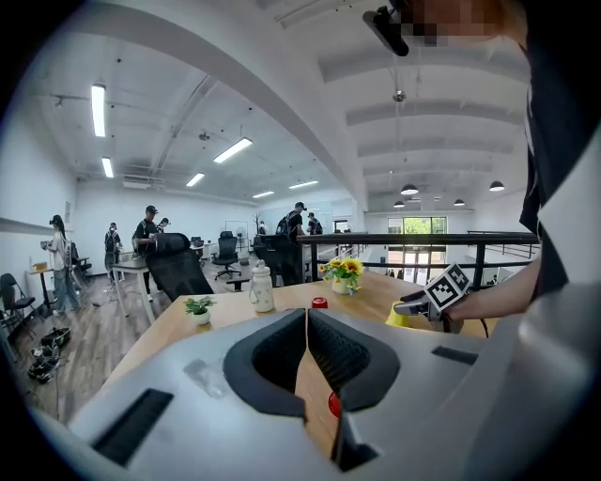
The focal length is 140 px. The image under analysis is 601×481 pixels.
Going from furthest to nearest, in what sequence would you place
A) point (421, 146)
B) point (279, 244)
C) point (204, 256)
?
point (204, 256), point (421, 146), point (279, 244)

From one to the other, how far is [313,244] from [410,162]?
5173mm

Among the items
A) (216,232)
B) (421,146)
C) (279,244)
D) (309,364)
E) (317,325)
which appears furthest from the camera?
(216,232)

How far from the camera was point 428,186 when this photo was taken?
4452 mm

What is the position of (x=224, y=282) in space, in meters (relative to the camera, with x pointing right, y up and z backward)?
(-1.774, -0.953, -2.900)

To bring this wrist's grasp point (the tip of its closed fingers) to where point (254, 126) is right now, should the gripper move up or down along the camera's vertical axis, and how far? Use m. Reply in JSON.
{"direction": "up", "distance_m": 2.695}

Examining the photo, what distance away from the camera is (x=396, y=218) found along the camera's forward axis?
5.228 meters

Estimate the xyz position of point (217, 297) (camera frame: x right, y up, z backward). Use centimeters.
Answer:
(-41.0, -27.2, -58.9)

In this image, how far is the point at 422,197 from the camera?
186.53 inches

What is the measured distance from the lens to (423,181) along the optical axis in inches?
176.00

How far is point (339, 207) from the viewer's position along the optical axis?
544.5cm

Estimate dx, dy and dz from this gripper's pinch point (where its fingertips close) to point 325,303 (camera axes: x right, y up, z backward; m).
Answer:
(0.059, -0.145, -0.308)

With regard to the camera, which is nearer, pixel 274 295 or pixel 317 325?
pixel 317 325

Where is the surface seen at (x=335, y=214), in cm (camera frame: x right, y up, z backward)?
(126.9, 101.0, -550.9)

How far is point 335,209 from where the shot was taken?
549.9 centimetres

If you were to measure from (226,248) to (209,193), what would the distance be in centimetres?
330.8

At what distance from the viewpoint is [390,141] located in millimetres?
3232

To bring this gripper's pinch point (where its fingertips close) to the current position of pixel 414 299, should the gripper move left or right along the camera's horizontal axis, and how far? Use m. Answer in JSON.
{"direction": "right", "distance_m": 0.320}

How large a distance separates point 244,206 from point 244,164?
2.105 metres

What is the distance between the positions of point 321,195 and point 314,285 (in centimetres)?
535.3

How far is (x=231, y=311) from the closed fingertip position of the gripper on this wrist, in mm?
520

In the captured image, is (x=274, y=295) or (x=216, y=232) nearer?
(x=274, y=295)

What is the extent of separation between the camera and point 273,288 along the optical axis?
0.720m

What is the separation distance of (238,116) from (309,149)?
2.101 m

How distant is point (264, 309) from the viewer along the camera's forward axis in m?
0.486

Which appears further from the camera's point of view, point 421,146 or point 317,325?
point 421,146

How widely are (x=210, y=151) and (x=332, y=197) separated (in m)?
4.532
